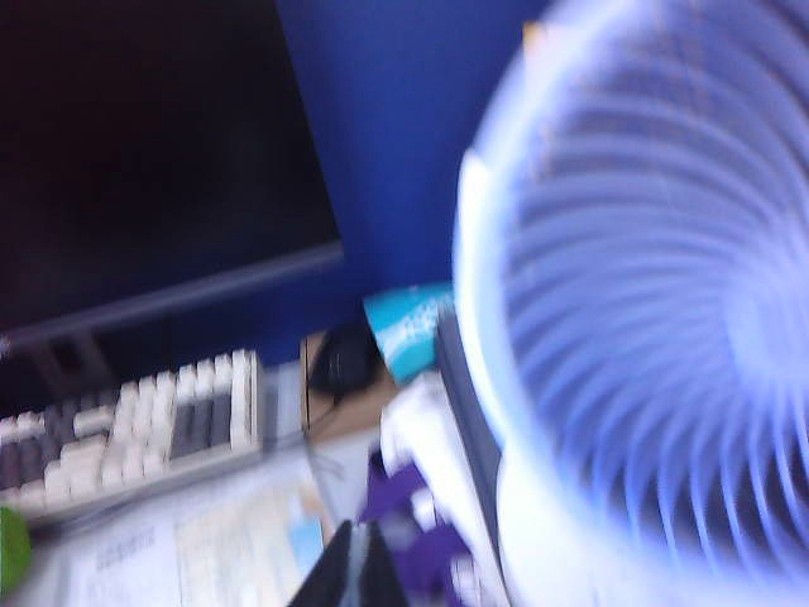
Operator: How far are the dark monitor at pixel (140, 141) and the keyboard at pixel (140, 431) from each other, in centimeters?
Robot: 30.5
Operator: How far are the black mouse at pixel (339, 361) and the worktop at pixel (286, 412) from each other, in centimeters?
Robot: 7.7
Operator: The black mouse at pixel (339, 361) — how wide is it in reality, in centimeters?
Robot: 7.8
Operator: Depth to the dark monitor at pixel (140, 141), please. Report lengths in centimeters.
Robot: 42.7
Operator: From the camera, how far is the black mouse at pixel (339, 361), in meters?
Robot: 0.601
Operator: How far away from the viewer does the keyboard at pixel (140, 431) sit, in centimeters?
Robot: 58.5
